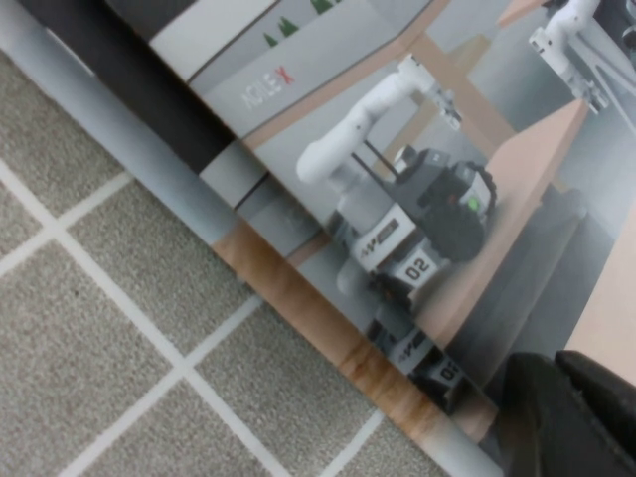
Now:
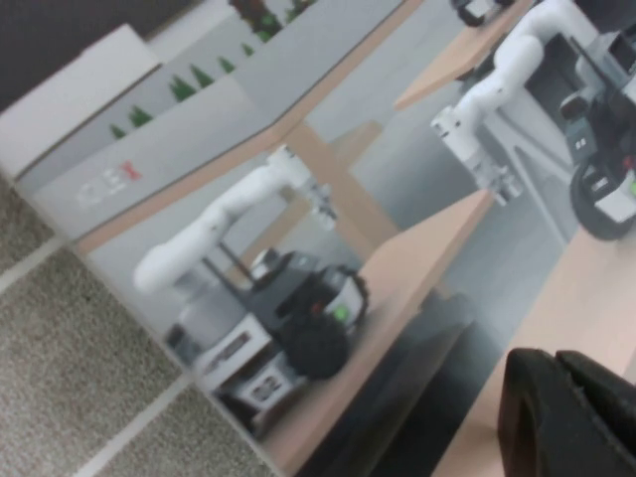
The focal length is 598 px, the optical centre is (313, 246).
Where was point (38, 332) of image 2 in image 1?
[26, 326]
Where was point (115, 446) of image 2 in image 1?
[105, 441]
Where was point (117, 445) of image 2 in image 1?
[107, 440]
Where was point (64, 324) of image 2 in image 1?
[52, 318]
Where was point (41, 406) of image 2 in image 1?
[29, 401]
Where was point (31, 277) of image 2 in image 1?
[19, 271]
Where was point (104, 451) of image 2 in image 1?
[94, 446]
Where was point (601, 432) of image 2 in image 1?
on the gripper
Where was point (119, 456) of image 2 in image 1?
[109, 451]
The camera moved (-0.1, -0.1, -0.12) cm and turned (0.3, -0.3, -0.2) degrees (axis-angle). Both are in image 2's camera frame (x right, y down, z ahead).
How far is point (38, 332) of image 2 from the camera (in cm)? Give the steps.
Match in image 1: (26, 326)
Lens distortion: small
Corrected for the turn = (26, 326) rotated by (-0.3, 0.3, 0.2) degrees = (29, 328)
Parallax in x = 29 - 38 = -9 px, too small to triangulate
Depth by eye ~ 12.0 cm
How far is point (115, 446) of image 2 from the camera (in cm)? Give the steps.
Match in image 1: (105, 441)
Lens distortion: small
Corrected for the turn = (105, 441) rotated by (-0.3, 0.3, 0.2) degrees = (107, 443)
Parallax in x = 107 - 115 = -8 px, too small to triangulate
Depth by eye ~ 12.0 cm
